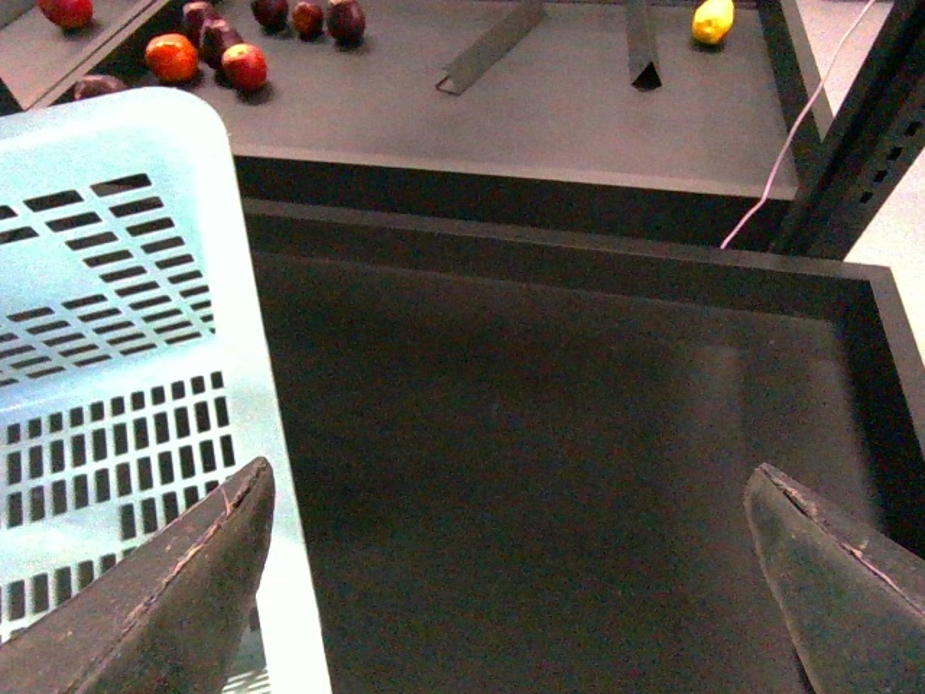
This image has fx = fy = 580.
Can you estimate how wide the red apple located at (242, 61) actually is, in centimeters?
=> 7.4 centimeters or so.
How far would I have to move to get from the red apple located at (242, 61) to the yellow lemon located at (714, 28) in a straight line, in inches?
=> Somewhere around 32.7 inches.
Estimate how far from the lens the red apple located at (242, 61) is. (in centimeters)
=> Roughly 98.9 centimeters from the viewpoint.
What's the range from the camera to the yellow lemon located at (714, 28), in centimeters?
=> It's roughly 100.5 centimeters from the lens.
